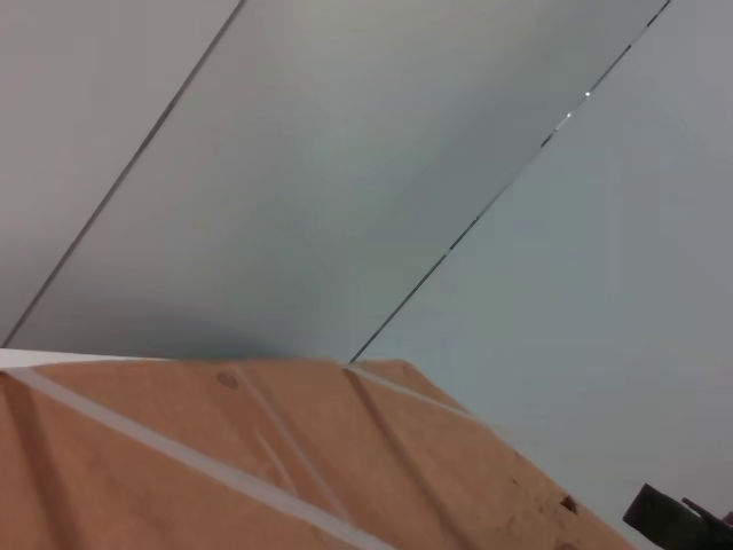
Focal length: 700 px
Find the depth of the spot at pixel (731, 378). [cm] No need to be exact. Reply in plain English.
From the lens, the spot at pixel (731, 378) is about 65cm away.
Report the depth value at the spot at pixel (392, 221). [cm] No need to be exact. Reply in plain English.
The distance from the camera to the spot at pixel (392, 221) is 71cm.
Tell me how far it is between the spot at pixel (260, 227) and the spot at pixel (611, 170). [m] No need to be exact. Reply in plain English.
The actual distance between the spot at pixel (260, 227) and the spot at pixel (611, 170) is close to 0.35m.
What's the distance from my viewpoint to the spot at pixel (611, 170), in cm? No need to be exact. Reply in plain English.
From where the picture was taken, the spot at pixel (611, 170) is about 70cm away.
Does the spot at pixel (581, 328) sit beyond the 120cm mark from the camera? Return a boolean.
False
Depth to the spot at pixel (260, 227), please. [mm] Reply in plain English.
The spot at pixel (260, 227) has a depth from the camera of 661mm.
